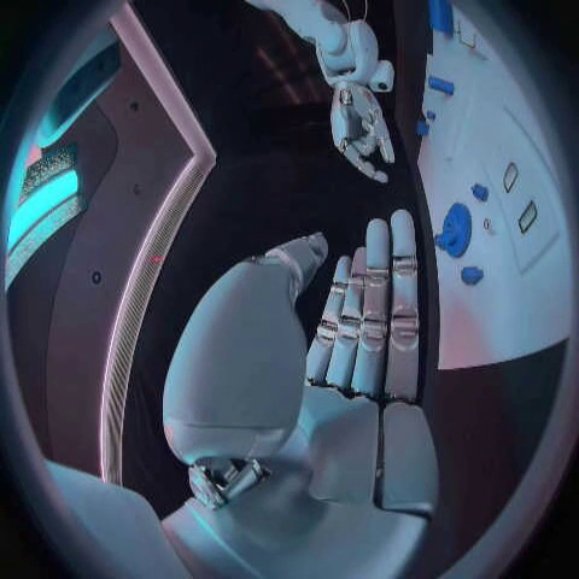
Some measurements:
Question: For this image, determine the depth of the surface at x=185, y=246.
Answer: Approximately 42.8 inches

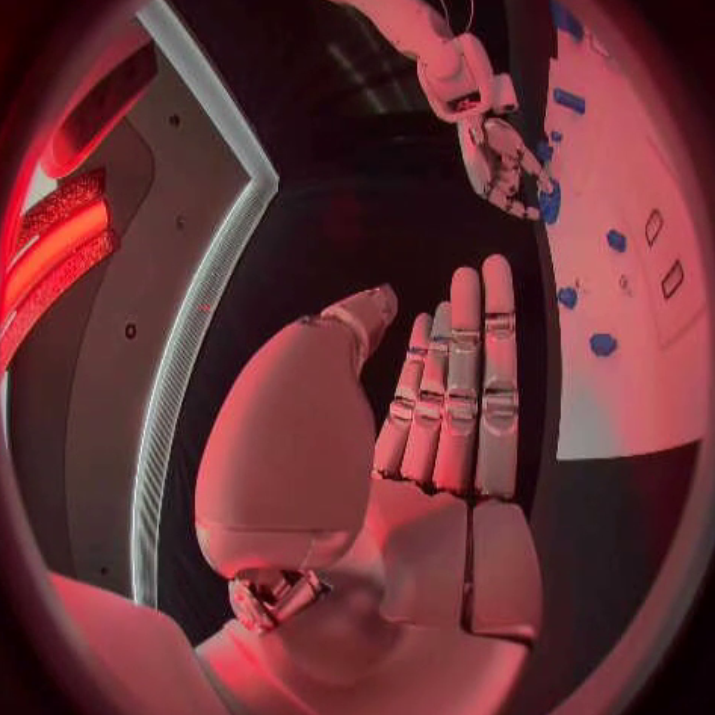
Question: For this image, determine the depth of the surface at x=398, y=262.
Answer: Approximately 34.8 inches

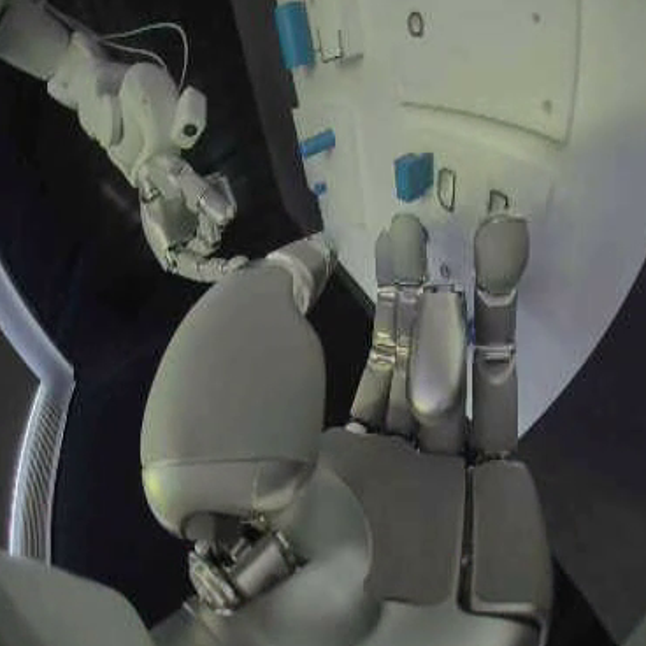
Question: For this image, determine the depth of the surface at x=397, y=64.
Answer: Approximately 4.4 inches

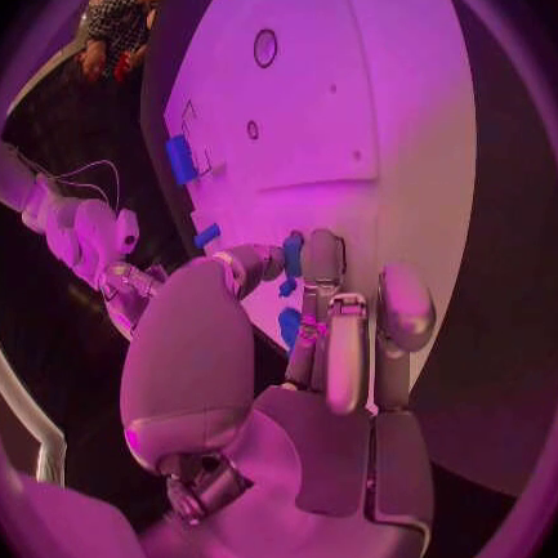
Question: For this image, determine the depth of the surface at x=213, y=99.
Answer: Approximately 5.1 inches

